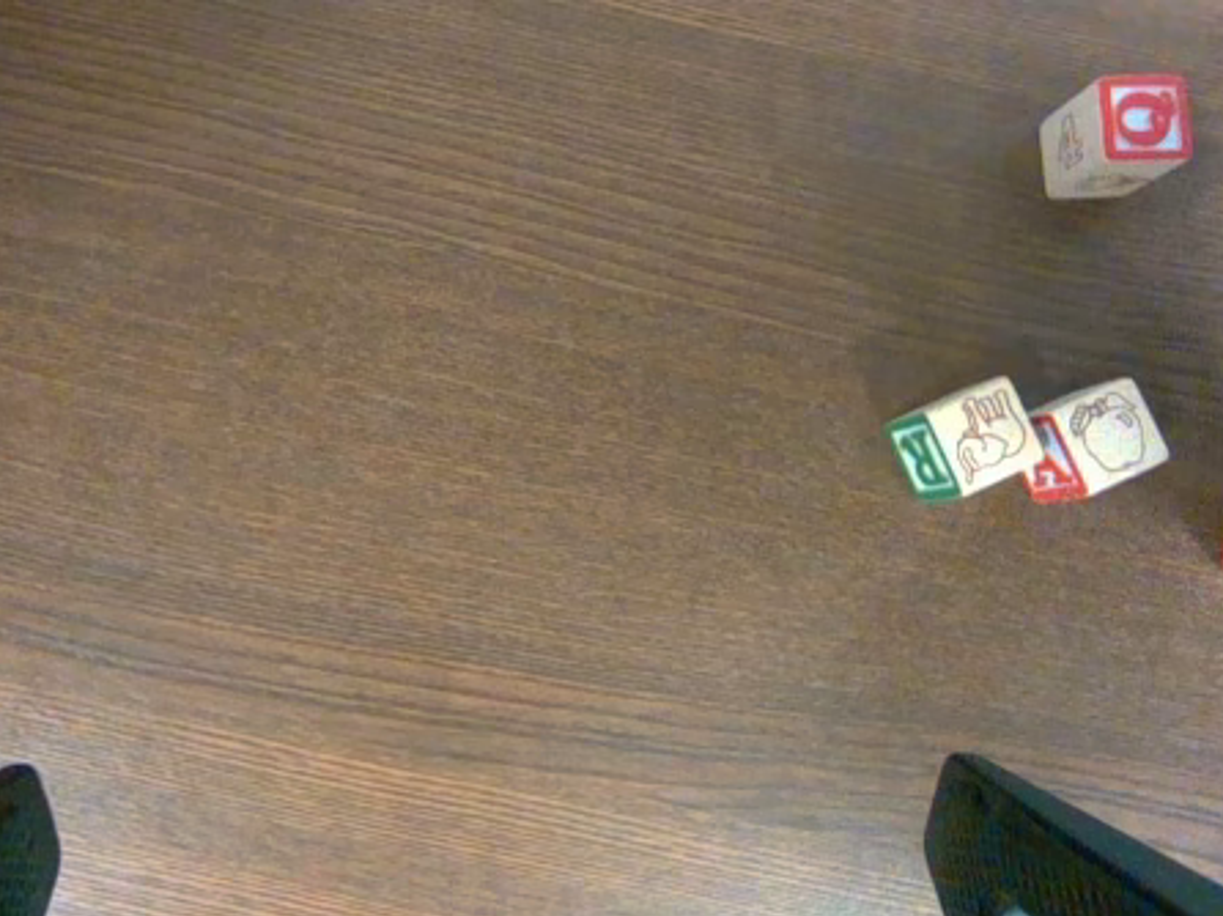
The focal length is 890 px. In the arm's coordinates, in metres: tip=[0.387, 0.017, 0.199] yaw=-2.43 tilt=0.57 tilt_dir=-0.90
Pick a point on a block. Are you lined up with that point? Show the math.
Block: pixel (1114, 138)
Going straight down, the gripper lands at: (477, 667)
Error right in the picture ≈ 0.210 m
Error up in the picture ≈ 0.177 m
Picture right, in the arm's axes = (cos(yaw), sin(yaw)) = (cos(-2.43), sin(-2.43)) = (-0.757, -0.653)
Picture up, in the arm's axes = (-sin(yaw), cos(yaw)) = (0.653, -0.757)
Move = error right × picture right + error up × picture up = 0.210 × (-0.757, -0.653) + 0.177 × (0.653, -0.757) = (-0.043, -0.271) m
New position = tip + move = (0.387, 0.017) + (-0.043, -0.271) = (0.344, -0.254) m
Distance to move = √((-0.043)² + (-0.271)²) = 0.274 m
Lined up (within 0.02 m)? 0.274 ≥ 0.02, so no
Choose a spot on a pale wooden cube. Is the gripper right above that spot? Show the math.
Pale wooden cube: pixel (1095, 429)
Going straight down, the gripper lands at: (477, 667)
Error right in the picture ≈ 0.198 m
Error up in the picture ≈ 0.078 m
Picture right, in the arm's axes = (cos(yaw), sin(yaw)) = (cos(-2.43), sin(-2.43)) = (-0.757, -0.653)
Picture up, in the arm's axes = (-sin(yaw), cos(yaw)) = (0.653, -0.757)
Move = error right × picture right + error up × picture up = 0.198 × (-0.757, -0.653) + 0.078 × (0.653, -0.757) = (-0.099, -0.188) m
New position = tip + move = (0.387, 0.017) + (-0.099, -0.188) = (0.288, -0.171) m
Distance to move = √((-0.099)² + (-0.188)²) = 0.212 m
Lined up (within 0.02 m)? 0.212 ≥ 0.02, so no
